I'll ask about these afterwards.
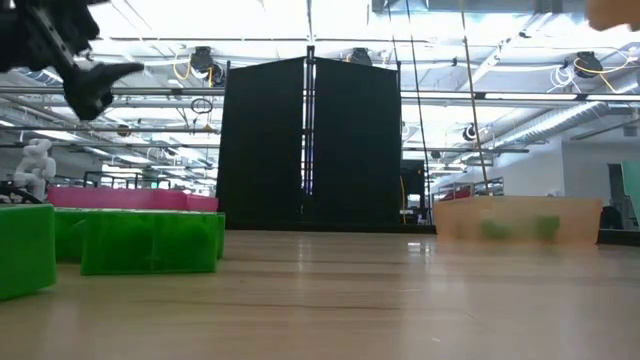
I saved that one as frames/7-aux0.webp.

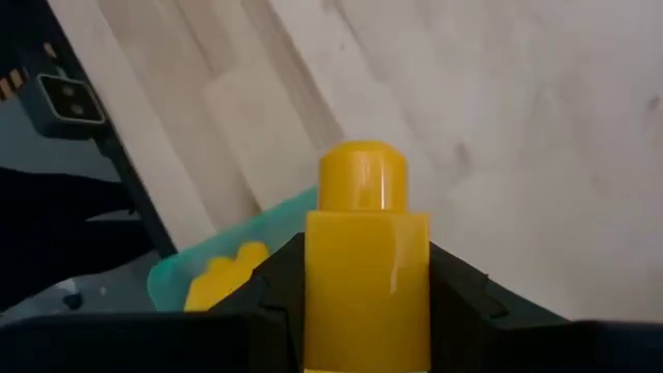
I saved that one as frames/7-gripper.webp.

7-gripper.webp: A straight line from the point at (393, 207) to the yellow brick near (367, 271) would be 1.9 cm long.
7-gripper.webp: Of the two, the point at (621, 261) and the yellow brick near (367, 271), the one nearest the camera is the yellow brick near (367, 271).
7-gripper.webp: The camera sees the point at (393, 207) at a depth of 8.7 cm.
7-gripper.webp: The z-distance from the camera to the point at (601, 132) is 24.2 cm.
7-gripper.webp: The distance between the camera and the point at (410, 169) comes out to 27.1 cm.
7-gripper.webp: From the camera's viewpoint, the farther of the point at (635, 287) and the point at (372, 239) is the point at (635, 287).
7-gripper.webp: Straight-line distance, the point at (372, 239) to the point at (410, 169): 20.1 cm.
